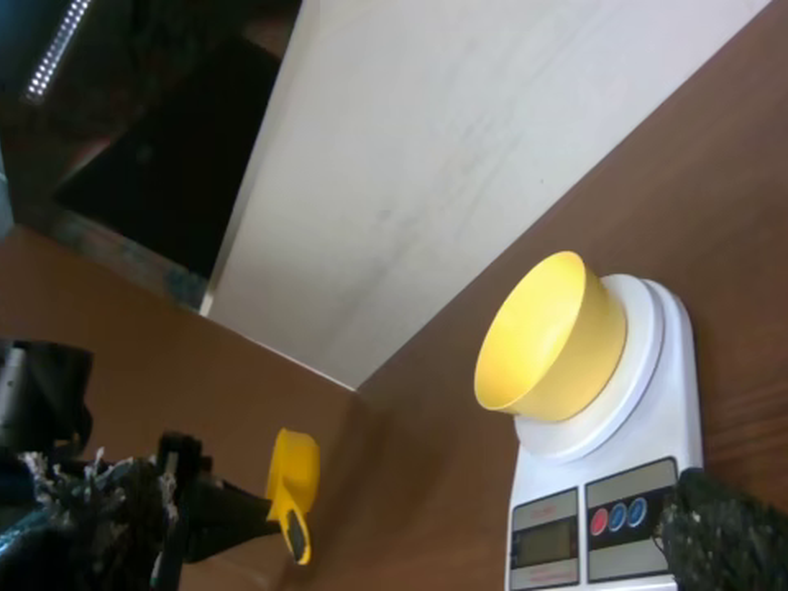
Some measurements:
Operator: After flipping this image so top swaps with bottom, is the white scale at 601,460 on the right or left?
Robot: Right.
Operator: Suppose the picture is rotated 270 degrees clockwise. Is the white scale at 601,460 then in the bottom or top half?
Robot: Top.
